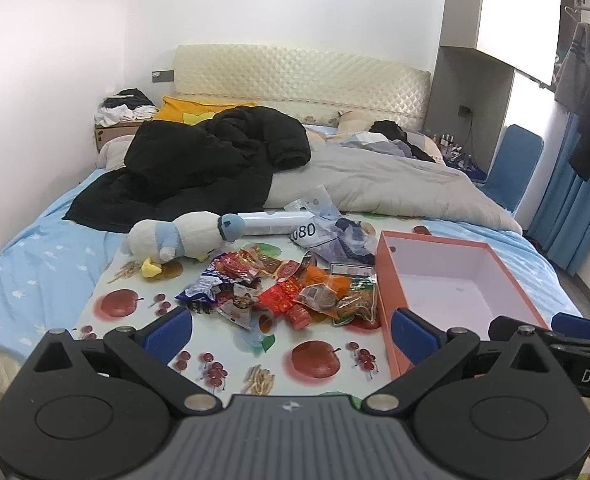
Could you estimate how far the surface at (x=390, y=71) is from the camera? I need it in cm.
~181.4 cm

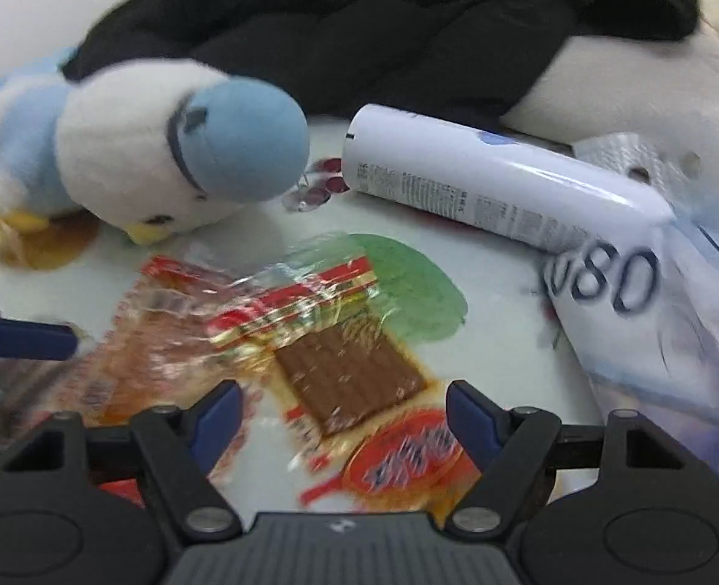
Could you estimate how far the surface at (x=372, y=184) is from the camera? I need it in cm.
~28.7 cm

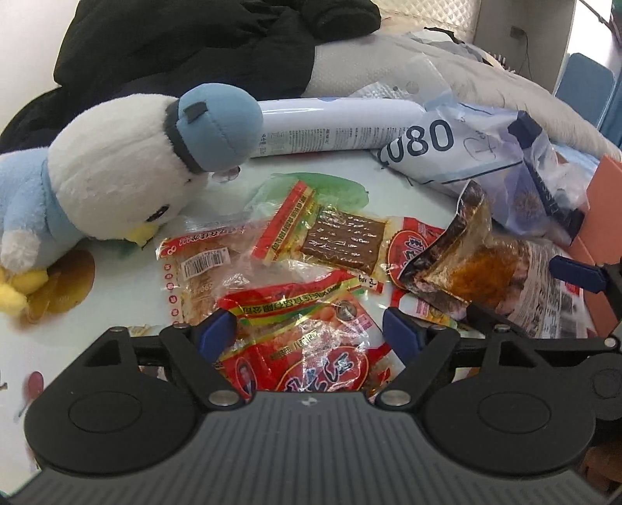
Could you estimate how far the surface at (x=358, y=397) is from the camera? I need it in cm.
~6.0 cm

